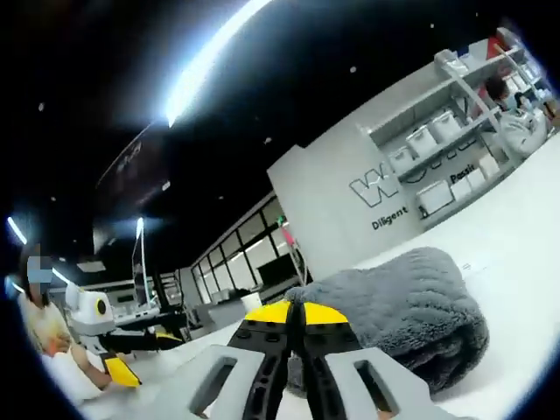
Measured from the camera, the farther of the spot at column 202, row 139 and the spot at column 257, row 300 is the spot at column 202, row 139.
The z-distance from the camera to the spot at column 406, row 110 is 1.47 metres.
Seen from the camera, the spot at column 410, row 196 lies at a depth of 2.03 metres.
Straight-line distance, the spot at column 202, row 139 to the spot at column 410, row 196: 2.77 metres.
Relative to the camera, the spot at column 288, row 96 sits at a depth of 1.94 metres.
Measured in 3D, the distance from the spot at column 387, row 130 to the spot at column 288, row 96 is 1.27 metres.
